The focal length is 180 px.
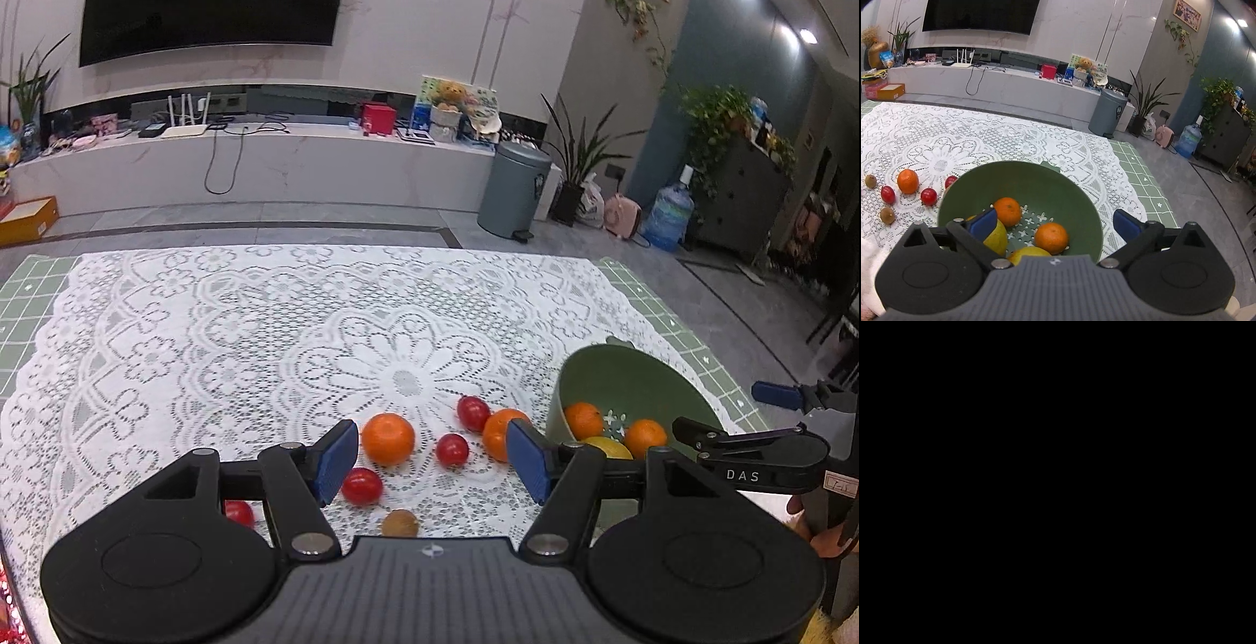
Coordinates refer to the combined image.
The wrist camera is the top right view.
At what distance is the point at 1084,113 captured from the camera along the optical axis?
69.58 inches

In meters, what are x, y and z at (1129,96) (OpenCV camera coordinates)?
(0.838, -0.798, 1.902)

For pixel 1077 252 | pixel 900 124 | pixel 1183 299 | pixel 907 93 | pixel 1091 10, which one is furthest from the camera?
pixel 907 93

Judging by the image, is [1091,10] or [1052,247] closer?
[1052,247]

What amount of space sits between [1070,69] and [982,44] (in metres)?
0.959

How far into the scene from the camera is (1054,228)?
0.821 ft

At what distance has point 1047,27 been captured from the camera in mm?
1432

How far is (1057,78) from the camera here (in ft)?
5.535

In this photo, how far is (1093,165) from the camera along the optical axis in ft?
1.561

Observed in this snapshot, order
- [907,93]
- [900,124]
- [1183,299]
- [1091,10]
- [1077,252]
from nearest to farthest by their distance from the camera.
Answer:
[1183,299] → [1077,252] → [900,124] → [1091,10] → [907,93]

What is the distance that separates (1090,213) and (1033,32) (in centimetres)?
185.2

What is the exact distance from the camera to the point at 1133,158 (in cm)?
58.1

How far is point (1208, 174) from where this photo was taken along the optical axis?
1848 millimetres

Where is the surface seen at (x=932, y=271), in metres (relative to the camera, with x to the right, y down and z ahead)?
(-0.042, 0.035, 0.044)

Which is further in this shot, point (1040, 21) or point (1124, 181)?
point (1040, 21)

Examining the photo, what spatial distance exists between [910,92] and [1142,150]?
256.5cm

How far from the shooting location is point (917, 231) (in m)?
0.064

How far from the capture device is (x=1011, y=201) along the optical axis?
0.268 meters

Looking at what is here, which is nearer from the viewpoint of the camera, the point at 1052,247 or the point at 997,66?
the point at 1052,247

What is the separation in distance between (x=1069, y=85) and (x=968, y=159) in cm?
149.4

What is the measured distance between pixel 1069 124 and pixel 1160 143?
117.1cm

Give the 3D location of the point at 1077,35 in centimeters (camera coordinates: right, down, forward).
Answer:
(21.3, -130.1, 149.0)

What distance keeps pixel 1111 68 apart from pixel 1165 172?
1195 mm
